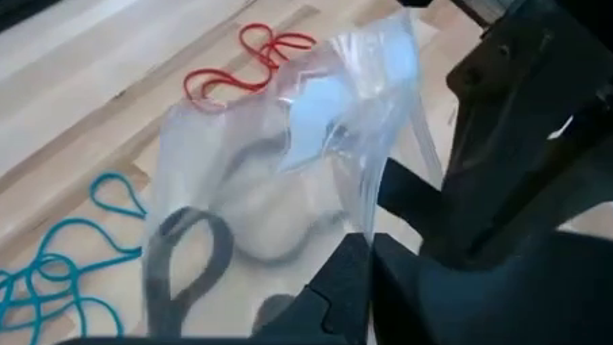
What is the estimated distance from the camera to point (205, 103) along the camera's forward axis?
371mm

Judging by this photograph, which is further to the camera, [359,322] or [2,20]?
[2,20]

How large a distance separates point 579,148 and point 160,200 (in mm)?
271

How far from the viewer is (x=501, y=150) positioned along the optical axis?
0.123m

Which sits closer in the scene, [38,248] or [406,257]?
[406,257]

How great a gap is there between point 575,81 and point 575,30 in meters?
0.013

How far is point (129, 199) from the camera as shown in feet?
1.039

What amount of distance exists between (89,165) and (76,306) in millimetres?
109

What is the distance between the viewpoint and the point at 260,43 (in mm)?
417

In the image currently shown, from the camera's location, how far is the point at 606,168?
11.9cm

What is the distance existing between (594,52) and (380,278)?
0.087 metres

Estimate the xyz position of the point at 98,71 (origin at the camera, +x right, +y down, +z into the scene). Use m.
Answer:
(-0.183, -0.089, 0.388)

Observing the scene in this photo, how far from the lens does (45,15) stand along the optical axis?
426mm

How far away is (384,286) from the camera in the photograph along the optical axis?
0.077 m

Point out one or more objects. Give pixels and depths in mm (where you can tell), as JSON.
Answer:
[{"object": "clear zip bag", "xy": [286, 150]}, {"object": "tabletop", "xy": [42, 83], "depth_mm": 377}]

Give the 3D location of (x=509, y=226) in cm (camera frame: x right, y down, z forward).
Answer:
(5.7, 1.5, 12.2)

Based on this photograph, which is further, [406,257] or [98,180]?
[98,180]

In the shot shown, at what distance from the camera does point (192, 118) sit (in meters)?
0.360
